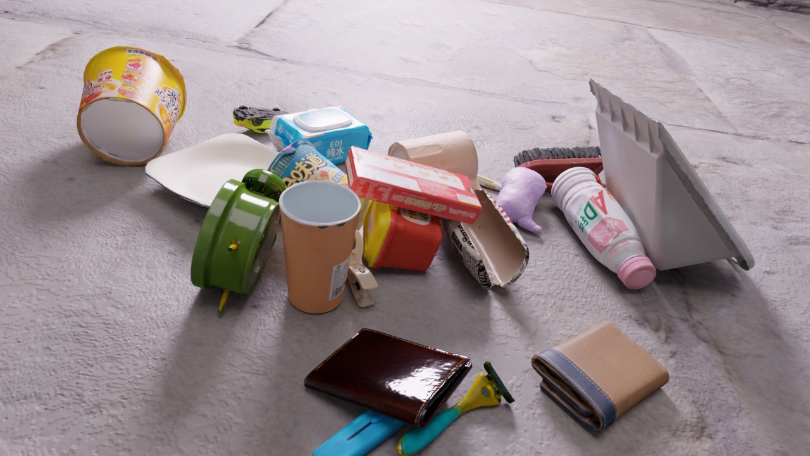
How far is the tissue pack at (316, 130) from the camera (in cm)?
86.5
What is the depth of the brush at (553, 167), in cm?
87.6
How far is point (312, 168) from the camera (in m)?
0.662
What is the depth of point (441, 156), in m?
0.767
